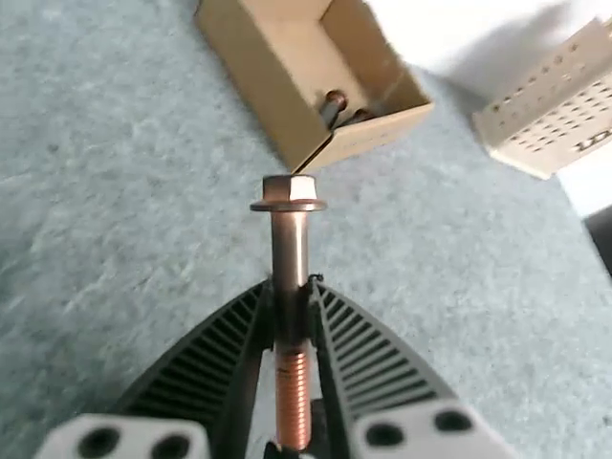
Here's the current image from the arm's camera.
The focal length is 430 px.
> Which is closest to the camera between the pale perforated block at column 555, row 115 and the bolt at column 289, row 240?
The bolt.
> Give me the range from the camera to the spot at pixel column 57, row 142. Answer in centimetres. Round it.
About 24 centimetres.
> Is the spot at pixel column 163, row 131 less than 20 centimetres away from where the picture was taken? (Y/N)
N.
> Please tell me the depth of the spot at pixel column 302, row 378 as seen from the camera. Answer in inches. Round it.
About 5 inches.
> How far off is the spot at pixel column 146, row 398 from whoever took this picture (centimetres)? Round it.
About 8 centimetres.
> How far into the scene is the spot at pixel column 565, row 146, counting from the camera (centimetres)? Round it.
About 52 centimetres.
